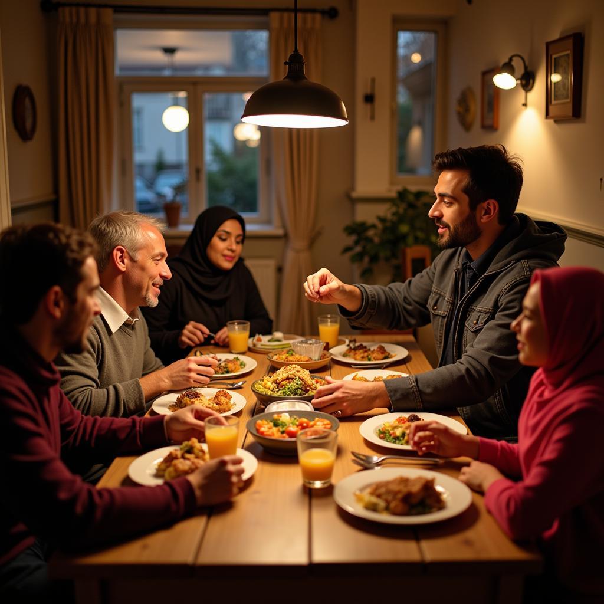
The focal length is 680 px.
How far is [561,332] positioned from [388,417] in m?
0.65

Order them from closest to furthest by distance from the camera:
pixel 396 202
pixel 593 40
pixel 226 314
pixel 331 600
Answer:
1. pixel 331 600
2. pixel 593 40
3. pixel 226 314
4. pixel 396 202

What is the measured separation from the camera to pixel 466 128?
462cm

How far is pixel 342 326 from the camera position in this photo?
18.1 ft

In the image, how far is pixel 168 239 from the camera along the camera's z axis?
5215 mm

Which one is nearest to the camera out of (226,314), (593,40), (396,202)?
(593,40)

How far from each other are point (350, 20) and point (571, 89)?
246cm

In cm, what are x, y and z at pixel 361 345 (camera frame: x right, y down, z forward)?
(24, 17, 270)

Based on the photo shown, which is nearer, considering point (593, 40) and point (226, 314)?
point (593, 40)

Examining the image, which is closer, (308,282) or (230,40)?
(308,282)

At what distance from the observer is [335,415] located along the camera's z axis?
2.01 m

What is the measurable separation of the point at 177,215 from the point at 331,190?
3.96 feet

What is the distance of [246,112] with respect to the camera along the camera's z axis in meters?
2.18

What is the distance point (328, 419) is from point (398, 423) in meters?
0.20

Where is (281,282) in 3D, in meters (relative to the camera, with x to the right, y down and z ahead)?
(-0.17, -0.15, 5.38)

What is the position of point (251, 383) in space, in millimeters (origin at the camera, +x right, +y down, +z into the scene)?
(-168, 272, 2271)

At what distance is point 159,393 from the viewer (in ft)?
7.16

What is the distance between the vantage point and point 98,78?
4.89 m

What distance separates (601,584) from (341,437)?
71cm

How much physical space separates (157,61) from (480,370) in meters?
4.48

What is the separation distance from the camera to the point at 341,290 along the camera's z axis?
2.64 m

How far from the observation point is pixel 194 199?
17.8 feet

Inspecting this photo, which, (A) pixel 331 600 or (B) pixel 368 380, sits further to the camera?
(B) pixel 368 380
